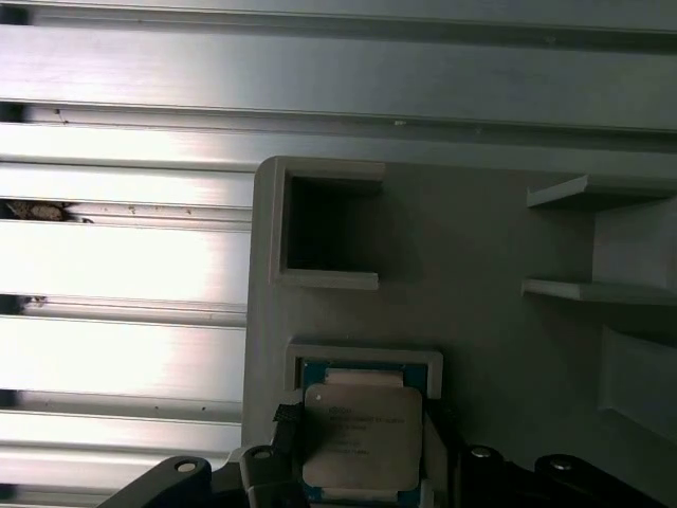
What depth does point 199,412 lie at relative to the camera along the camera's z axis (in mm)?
173

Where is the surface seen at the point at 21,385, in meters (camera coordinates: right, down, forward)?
(-0.132, 0.053, 0.173)

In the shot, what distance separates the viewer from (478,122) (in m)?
0.17

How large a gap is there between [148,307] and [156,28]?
0.376ft

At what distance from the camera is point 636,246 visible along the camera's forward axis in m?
0.14

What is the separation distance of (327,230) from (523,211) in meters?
0.08

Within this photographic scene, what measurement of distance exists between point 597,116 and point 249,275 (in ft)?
0.51

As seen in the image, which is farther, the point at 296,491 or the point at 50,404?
the point at 50,404

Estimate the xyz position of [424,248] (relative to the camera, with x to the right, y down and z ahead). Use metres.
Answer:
(0.034, -0.004, 0.163)

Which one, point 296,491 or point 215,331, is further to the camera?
point 215,331

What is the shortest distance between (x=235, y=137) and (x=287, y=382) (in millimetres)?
99

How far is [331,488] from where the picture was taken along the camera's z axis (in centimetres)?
14.8

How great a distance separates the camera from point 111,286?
17.2 centimetres

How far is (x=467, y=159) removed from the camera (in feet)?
0.56

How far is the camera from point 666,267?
12.7cm

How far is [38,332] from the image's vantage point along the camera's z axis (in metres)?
0.17
